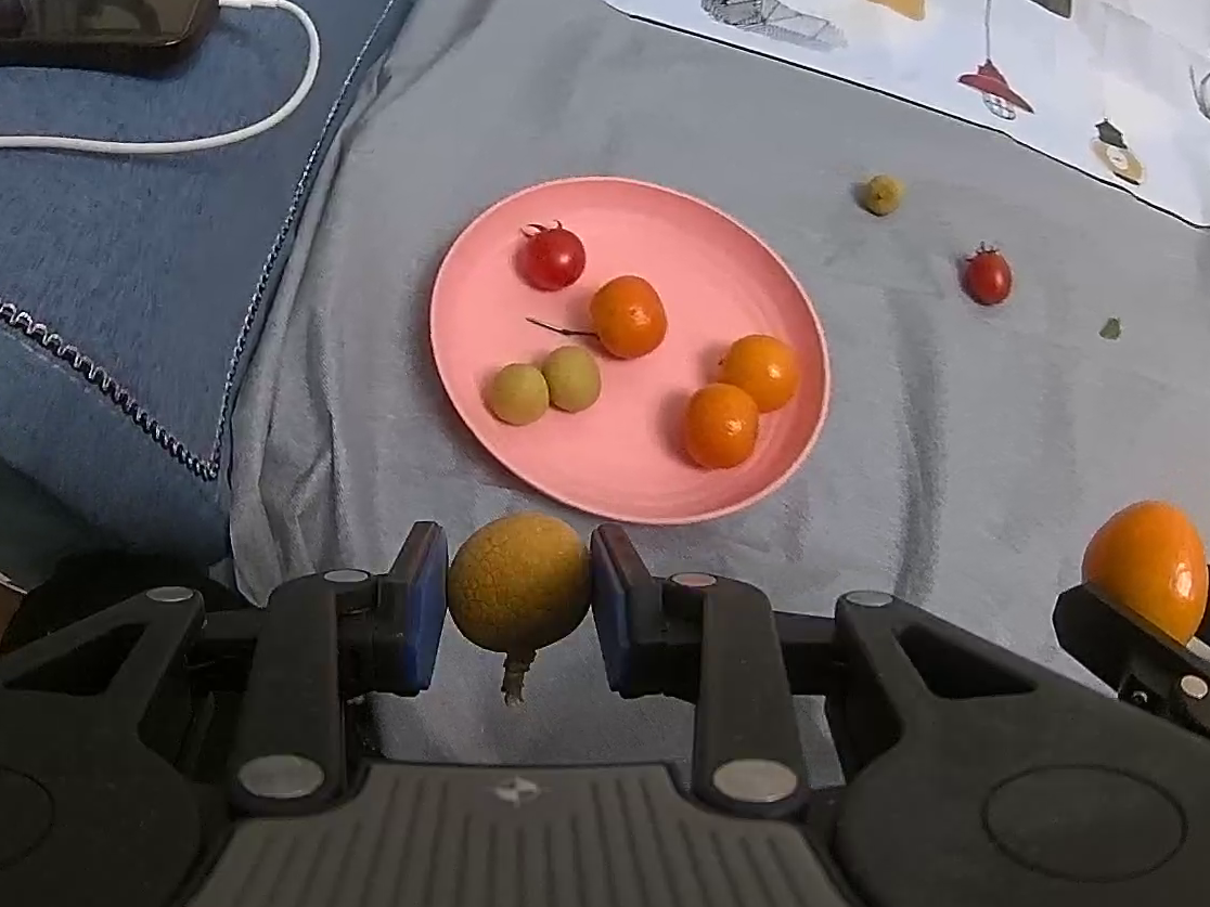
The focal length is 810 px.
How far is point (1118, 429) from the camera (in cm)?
42.0
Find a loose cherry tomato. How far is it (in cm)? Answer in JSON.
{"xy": [986, 276], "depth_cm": 45.7}
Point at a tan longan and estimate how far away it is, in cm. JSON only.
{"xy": [517, 583], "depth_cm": 12.9}
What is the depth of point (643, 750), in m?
0.307
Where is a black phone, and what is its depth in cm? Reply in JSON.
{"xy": [46, 3], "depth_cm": 25.4}
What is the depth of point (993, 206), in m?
0.518
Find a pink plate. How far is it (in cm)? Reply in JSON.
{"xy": [479, 263], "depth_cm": 40.9}
